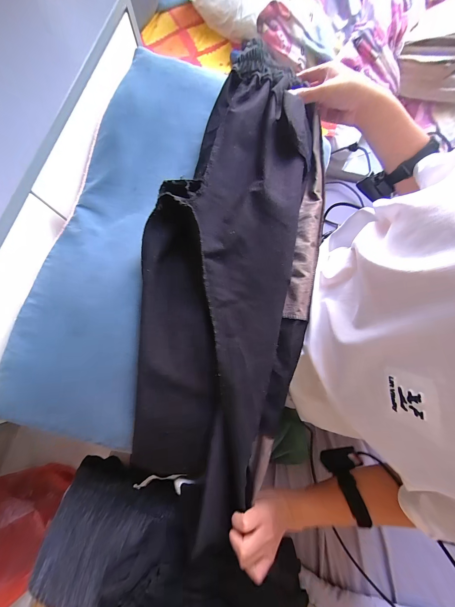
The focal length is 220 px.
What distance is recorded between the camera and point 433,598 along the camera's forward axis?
466mm

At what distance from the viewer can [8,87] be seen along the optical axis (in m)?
0.57

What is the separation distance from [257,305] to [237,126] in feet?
0.88

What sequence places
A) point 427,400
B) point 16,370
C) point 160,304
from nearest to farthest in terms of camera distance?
1. point 427,400
2. point 160,304
3. point 16,370

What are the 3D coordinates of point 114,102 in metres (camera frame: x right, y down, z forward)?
(-0.200, -0.355, 0.397)

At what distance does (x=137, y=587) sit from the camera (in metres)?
0.36

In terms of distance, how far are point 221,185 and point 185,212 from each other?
77mm

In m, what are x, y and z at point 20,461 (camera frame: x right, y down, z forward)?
(-0.815, 0.622, 0.885)

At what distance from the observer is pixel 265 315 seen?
0.32 metres

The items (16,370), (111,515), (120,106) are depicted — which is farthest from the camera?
(111,515)

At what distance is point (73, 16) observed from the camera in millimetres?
464

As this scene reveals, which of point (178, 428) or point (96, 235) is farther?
point (96, 235)

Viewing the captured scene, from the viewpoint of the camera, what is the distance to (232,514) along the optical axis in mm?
348

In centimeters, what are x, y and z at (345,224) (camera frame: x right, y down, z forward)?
(21.2, -14.1, 40.5)

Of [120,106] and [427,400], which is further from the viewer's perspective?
[120,106]

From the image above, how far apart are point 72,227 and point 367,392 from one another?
1.625ft

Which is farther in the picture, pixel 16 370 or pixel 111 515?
pixel 111 515

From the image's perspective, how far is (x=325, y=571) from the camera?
47.0 centimetres

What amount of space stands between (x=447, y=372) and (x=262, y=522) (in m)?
0.35

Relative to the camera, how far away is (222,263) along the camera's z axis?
0.31m

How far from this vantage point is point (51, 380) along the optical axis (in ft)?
1.08

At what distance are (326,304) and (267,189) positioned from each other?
0.19 metres

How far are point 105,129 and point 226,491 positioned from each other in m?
0.62
